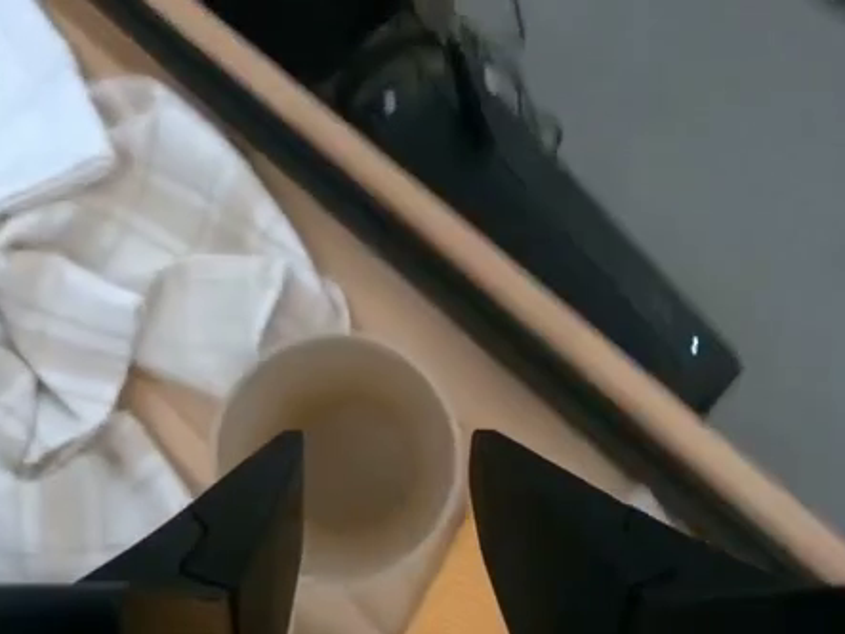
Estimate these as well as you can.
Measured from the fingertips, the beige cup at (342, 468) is 118 millimeters away.
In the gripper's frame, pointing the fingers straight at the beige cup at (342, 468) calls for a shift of 10 millimeters left and 63 millimeters down.
